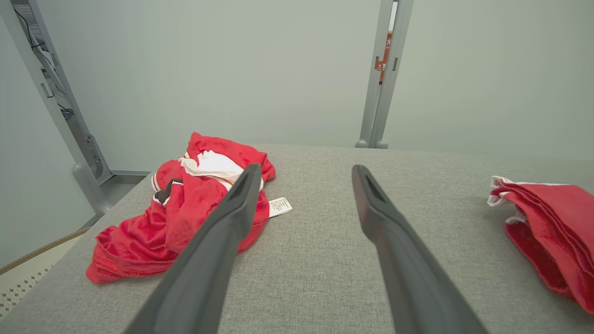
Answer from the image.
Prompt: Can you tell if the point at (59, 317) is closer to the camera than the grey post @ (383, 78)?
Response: yes

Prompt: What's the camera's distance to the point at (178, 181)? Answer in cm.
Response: It's 24.9 centimeters away.

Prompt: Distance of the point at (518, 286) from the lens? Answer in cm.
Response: That's 20.0 centimeters.

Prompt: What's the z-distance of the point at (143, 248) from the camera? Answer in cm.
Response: It's 21.1 centimeters away.

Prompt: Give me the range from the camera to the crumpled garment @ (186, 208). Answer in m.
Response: Looks like 0.198 meters.

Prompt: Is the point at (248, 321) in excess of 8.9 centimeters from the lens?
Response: yes

